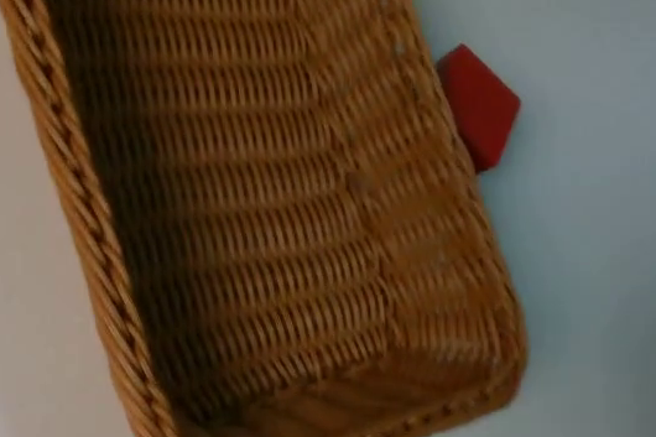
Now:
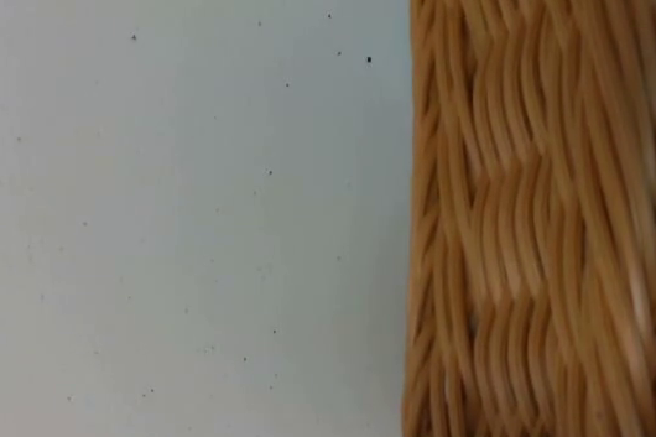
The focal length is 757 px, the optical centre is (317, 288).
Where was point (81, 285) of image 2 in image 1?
out of view
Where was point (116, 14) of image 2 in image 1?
out of view
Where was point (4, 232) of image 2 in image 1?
out of view
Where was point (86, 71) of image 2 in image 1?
out of view
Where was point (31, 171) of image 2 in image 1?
out of view
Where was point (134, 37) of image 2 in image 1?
out of view
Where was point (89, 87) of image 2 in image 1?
out of view
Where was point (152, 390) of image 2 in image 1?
out of view
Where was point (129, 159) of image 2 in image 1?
out of view
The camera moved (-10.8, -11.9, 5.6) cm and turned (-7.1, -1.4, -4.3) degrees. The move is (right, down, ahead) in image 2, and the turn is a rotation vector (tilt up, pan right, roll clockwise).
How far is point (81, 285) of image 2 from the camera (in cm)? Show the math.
In image 1: out of view, so can't triangulate
Depth: about 22.6 cm
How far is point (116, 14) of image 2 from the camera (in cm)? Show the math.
In image 1: out of view, so can't triangulate
Depth: about 24.0 cm
